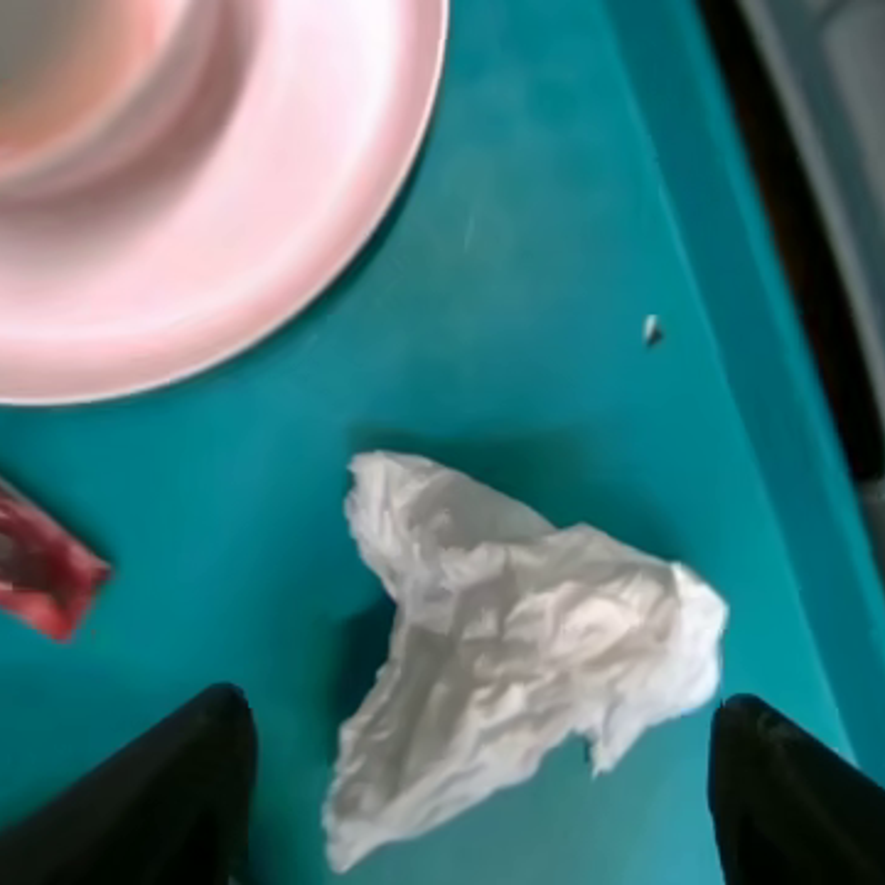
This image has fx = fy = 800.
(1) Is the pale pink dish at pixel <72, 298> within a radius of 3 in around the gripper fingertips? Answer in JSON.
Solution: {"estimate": false}
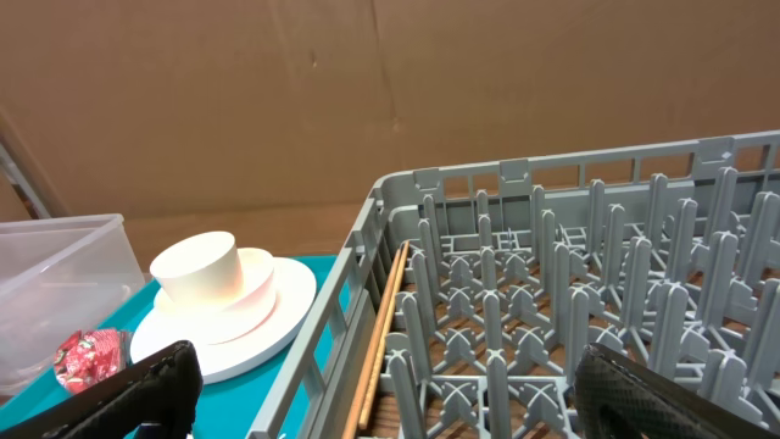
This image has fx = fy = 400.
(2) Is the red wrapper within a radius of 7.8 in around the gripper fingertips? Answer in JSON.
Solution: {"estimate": false}
